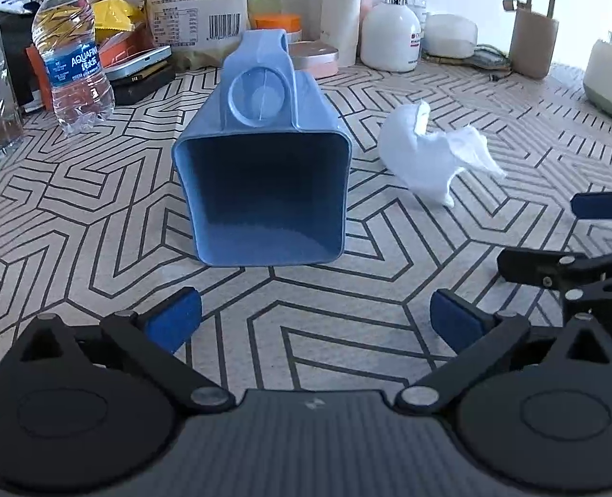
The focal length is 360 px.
Locate the tabletop and estimate the distance from the camera (centimeters).
(356, 296), 16.7 centimeters
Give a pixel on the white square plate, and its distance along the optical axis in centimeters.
can't see any white square plate
am i right that the spot at pixel (153, 61) is further from camera than the spot at pixel (295, 101)
(Y/N)
Y
For this image, determine the depth of the spot at pixel (442, 0).
48.4 centimeters
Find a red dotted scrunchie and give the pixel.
no red dotted scrunchie in this image
